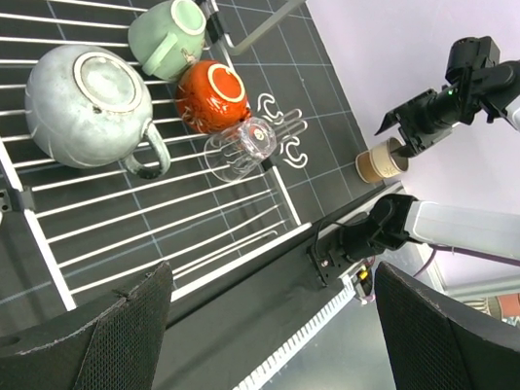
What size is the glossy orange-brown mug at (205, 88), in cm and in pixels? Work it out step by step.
Physical span ≈ 7.9 cm
Endpoints: (194, 64), (225, 129)
Span in the image = √((225 - 194)² + (129 - 64)²) = 72 px
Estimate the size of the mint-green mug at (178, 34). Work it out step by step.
Physical span ≈ 8.9 cm
Endpoints: (137, 59), (204, 19)
Span in the image = √((204 - 137)² + (59 - 19)²) = 78 px
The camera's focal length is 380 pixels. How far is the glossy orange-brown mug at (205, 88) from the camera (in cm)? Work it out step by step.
Distance from the camera = focal length × physical span / span in the image = 380 × 7.9 / 72 = 41.7 cm
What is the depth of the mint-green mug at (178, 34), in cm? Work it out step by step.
Distance from the camera = focal length × physical span / span in the image = 380 × 8.9 / 78 = 43.4 cm
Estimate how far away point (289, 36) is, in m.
0.75
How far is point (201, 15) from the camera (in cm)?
43.8
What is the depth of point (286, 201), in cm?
51.0
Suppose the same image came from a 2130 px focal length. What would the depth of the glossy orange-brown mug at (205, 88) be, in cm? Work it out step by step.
Distance from the camera = focal length × physical span / span in the image = 2130 × 7.9 / 72 = 233.7 cm
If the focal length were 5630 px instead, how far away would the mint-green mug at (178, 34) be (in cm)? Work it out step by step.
Distance from the camera = focal length × physical span / span in the image = 5630 × 8.9 / 78 = 642.4 cm
